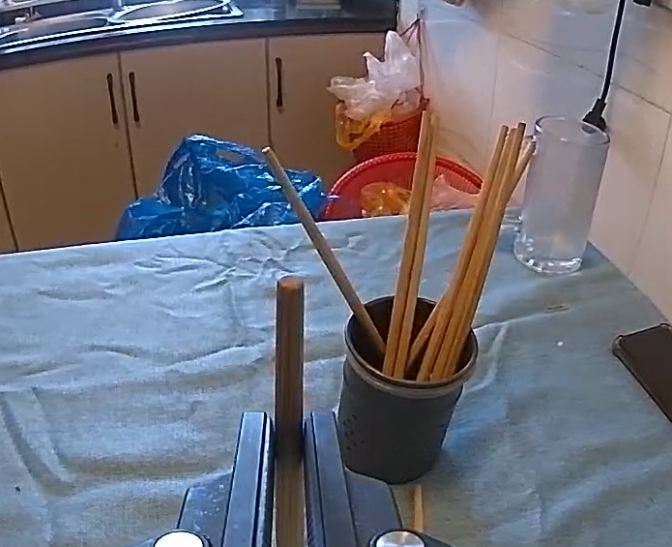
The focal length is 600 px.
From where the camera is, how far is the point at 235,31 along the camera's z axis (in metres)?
1.363

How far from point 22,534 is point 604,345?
0.498m

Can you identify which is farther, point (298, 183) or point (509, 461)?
point (298, 183)

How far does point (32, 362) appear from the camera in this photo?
0.451m

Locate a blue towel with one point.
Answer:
(100, 365)

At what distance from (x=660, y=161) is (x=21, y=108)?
54.02 inches

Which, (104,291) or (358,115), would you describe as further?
(358,115)

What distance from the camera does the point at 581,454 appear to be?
15.90 inches

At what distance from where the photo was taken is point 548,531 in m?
0.349

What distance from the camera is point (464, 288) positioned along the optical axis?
36.0 centimetres

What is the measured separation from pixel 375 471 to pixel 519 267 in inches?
12.63

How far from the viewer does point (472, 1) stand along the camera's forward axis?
1.069 meters

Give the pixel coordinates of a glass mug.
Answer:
(561, 197)

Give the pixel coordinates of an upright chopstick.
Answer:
[288, 365]

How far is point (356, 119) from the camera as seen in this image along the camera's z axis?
1310 mm

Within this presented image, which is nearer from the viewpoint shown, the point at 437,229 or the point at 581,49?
the point at 437,229

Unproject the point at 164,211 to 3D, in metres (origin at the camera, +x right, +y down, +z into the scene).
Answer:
(-0.270, -0.098, 0.912)

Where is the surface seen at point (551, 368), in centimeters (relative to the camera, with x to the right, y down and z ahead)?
(18.5, 8.0, 48.2)

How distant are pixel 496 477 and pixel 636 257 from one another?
0.503 m

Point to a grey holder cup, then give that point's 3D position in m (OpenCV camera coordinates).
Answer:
(406, 394), at (0.040, 0.068, 0.329)

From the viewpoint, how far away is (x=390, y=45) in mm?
1247
